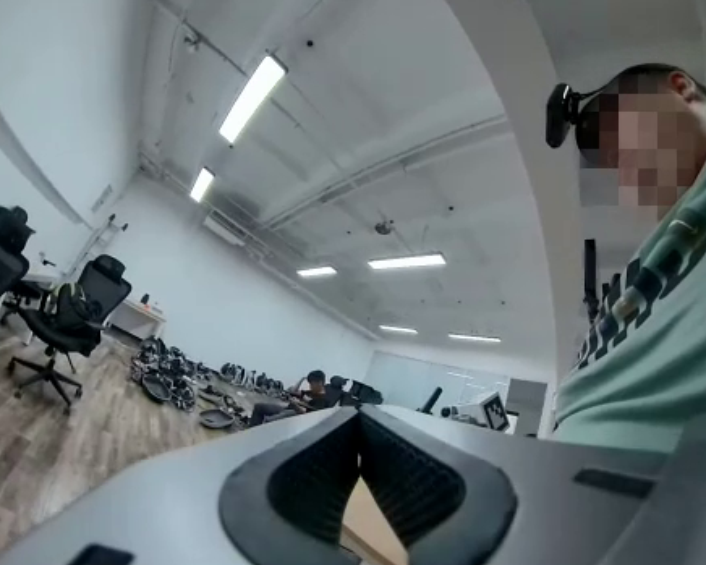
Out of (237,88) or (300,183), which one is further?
(300,183)

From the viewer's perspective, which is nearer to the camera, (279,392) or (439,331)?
(279,392)

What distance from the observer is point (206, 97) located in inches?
94.50

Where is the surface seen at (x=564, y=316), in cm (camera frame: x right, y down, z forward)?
(179.2, 29.1, 168.7)

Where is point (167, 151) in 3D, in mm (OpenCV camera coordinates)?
(-3450, -2442, 3589)

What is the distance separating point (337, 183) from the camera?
3214 mm

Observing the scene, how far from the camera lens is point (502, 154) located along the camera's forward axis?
2142 mm

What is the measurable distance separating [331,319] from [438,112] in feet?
19.65

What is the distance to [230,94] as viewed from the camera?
7.639 ft

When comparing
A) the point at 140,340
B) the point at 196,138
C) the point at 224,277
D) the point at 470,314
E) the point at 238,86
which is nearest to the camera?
the point at 238,86

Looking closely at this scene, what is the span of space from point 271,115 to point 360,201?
5.834 ft

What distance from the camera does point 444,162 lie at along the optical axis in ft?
8.37

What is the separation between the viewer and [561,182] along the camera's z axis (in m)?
0.82

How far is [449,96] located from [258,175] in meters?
3.15

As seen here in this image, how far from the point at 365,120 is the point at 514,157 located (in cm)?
161.0

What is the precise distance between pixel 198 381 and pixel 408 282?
4921mm

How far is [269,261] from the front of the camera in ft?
18.86

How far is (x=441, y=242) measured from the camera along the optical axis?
392.9 cm

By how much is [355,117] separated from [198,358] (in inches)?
212.25

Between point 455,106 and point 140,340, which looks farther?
point 140,340

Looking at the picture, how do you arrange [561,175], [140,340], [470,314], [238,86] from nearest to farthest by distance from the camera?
[561,175], [238,86], [140,340], [470,314]

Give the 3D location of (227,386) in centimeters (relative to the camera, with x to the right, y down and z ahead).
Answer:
(-266.6, 220.8, 465.0)

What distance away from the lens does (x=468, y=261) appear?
13.510ft
